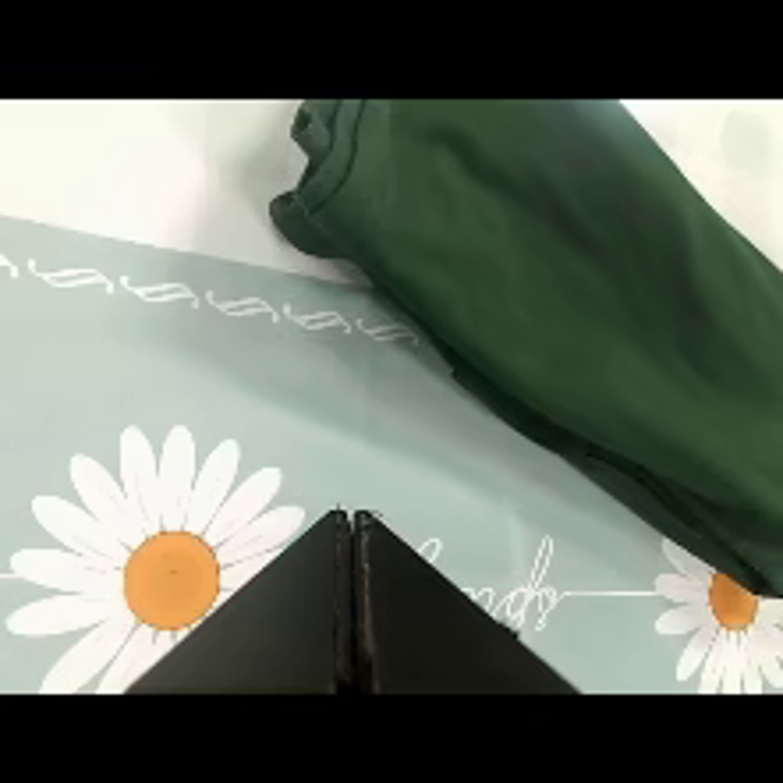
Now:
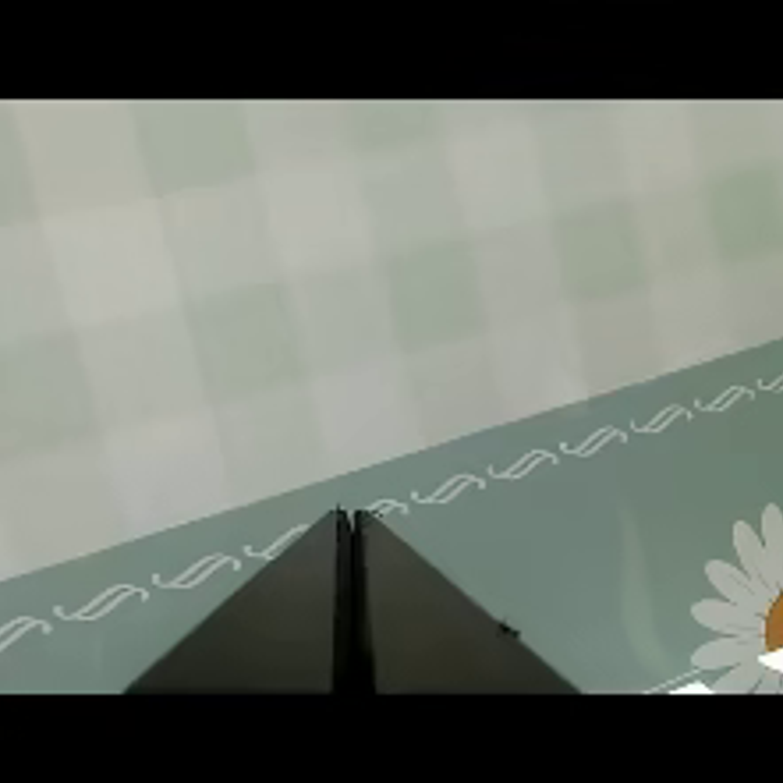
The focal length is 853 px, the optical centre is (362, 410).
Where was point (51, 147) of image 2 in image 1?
out of view
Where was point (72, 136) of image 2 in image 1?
out of view
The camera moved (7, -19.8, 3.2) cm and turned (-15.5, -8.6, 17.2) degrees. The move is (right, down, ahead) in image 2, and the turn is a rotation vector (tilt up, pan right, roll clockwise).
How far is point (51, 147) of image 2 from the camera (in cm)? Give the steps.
Match in image 1: out of view, so can't triangulate
Depth by eye: about 29.8 cm
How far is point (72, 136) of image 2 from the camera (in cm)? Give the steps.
Match in image 1: out of view, so can't triangulate
Depth by eye: about 30.0 cm
